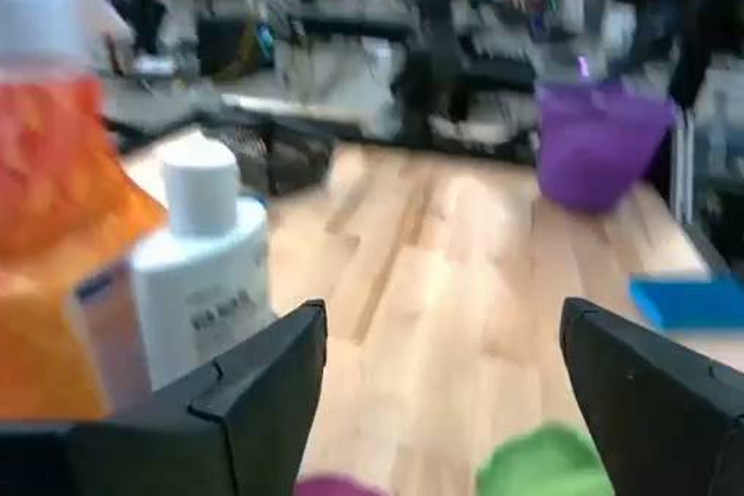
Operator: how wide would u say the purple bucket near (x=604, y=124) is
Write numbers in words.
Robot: one hundred twenty-seven millimetres
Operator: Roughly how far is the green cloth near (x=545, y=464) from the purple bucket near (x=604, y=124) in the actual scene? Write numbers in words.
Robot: three hundred eighty-two millimetres
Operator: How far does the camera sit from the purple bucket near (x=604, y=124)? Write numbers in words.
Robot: five hundred twenty-two millimetres
